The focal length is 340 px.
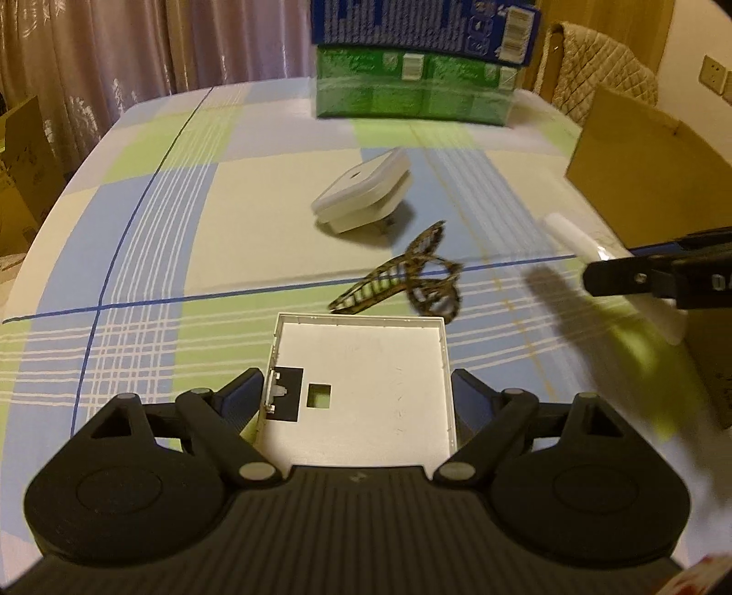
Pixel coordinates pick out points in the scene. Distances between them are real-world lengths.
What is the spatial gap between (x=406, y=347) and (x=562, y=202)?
0.266 m

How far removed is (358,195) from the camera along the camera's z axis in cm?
20.7

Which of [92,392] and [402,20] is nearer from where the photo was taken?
[92,392]

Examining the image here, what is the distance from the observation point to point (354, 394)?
5.99 inches

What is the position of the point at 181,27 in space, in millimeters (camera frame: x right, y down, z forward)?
(-629, -937, 816)

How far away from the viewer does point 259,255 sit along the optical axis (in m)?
0.234

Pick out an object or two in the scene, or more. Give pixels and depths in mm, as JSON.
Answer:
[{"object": "white square plastic cover", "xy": [361, 380], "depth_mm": 156}, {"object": "white plug adapter", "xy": [361, 194], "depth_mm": 207}]

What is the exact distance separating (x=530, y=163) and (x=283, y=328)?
13.65 inches

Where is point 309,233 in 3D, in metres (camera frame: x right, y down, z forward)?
(-0.036, -0.043, 0.251)

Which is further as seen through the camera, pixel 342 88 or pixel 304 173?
pixel 342 88

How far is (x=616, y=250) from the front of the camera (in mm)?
156

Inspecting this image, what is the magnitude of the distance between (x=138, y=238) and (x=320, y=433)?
0.724ft

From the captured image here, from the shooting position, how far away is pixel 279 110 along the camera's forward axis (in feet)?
1.295

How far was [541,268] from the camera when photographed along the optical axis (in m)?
0.242

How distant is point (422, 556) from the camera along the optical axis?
0.039m

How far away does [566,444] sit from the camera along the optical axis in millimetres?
61

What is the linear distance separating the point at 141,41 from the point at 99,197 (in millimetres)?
1177

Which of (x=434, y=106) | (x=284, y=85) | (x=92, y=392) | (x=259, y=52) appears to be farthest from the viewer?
(x=259, y=52)
